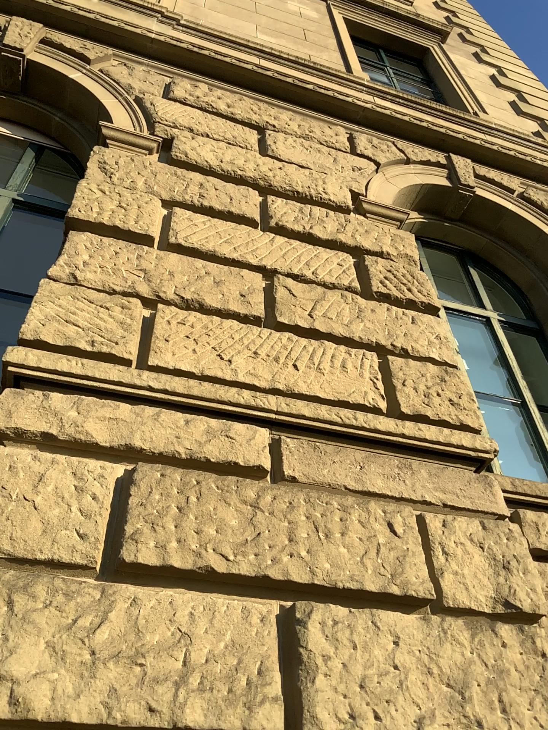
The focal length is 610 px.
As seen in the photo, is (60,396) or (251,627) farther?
(60,396)

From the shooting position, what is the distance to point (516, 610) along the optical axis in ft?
8.36

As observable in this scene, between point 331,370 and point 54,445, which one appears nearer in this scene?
point 54,445

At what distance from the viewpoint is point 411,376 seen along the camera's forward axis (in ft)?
11.2

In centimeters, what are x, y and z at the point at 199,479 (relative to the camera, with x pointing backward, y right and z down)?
(-248, -30, 50)

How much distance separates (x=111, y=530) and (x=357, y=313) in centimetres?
206

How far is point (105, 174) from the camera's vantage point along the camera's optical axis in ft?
13.0

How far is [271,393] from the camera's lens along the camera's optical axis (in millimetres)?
3004

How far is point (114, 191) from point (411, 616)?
2.94 meters

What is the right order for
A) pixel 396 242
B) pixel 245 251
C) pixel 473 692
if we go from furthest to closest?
pixel 396 242
pixel 245 251
pixel 473 692

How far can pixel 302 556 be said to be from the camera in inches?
93.7

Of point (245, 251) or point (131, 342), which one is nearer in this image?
point (131, 342)

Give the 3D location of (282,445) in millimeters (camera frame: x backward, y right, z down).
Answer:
(-2850, 46, 408)

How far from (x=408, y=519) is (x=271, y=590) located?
745 mm

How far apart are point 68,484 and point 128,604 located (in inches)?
20.8

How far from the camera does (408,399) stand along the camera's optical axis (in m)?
3.27

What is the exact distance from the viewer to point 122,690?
184 centimetres

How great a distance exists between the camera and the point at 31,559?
6.95ft

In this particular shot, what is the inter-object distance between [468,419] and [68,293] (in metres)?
2.19

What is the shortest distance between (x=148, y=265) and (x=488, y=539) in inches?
88.6

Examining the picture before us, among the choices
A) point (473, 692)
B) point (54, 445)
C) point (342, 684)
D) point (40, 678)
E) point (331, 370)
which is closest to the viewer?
point (40, 678)

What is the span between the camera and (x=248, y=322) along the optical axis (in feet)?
10.9

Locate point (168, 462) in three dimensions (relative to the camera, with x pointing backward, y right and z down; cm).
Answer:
(-250, -43, 43)
